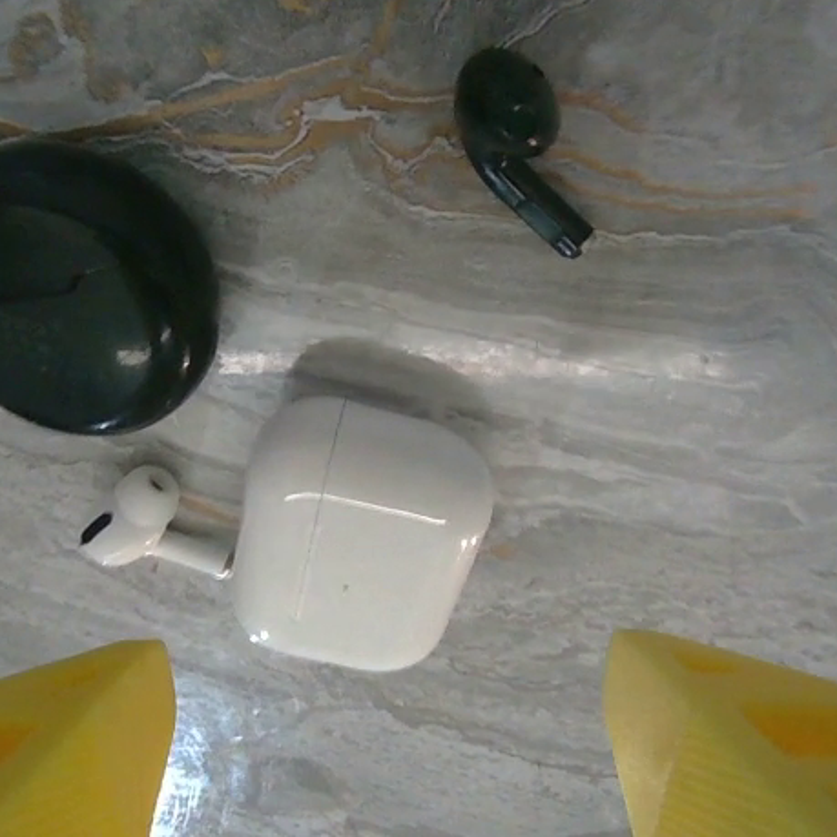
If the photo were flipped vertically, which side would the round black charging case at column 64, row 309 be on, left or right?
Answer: left
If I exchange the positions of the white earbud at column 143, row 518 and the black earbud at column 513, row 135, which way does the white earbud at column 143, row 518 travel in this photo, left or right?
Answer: right
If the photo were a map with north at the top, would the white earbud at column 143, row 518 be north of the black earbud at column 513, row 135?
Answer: no
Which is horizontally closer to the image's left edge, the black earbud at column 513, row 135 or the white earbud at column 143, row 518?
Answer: the white earbud
